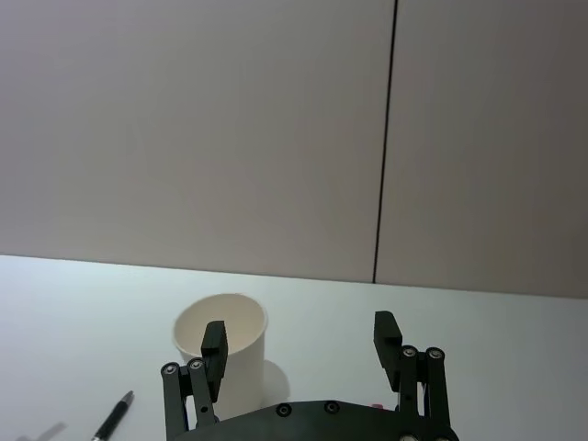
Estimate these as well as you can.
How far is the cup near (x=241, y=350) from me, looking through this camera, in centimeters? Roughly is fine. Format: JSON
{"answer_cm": 34}
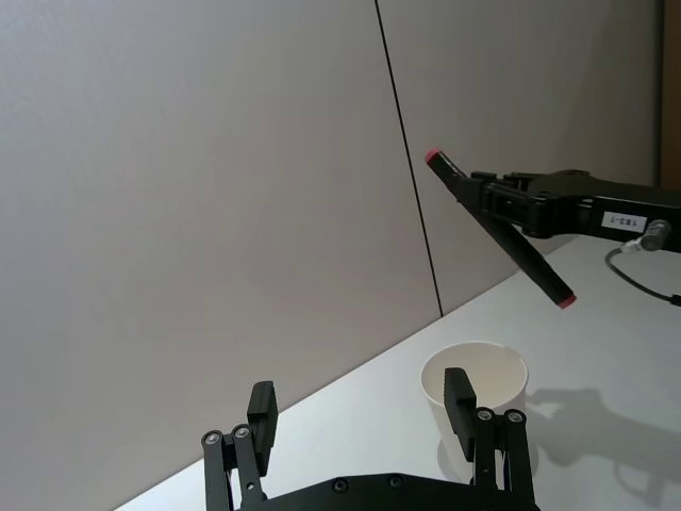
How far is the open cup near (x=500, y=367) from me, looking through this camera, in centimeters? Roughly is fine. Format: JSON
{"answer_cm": 38}
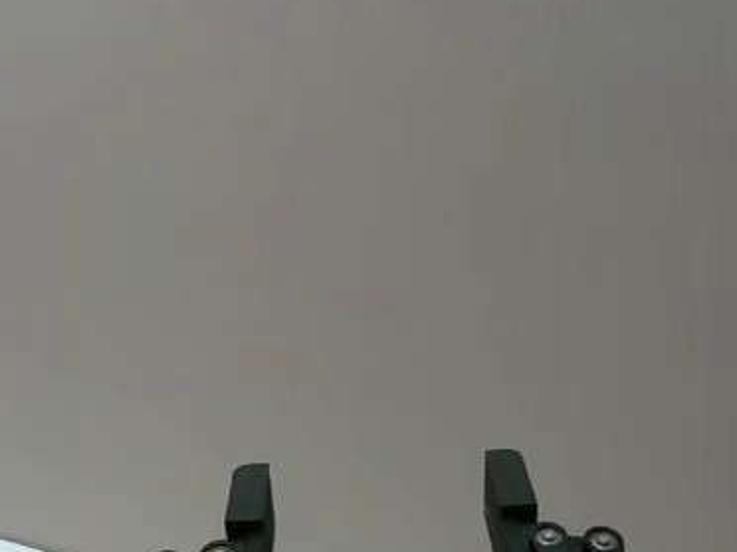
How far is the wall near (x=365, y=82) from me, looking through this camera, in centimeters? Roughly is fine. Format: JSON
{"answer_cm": 39}
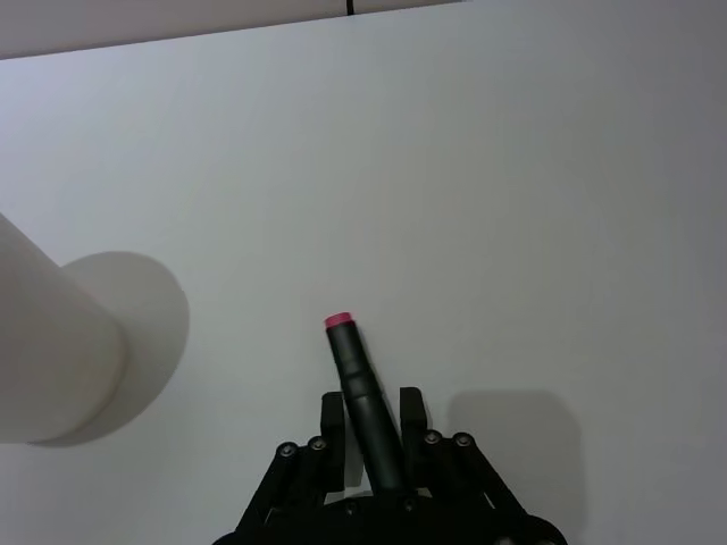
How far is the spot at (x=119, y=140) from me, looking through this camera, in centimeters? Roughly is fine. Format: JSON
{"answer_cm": 27}
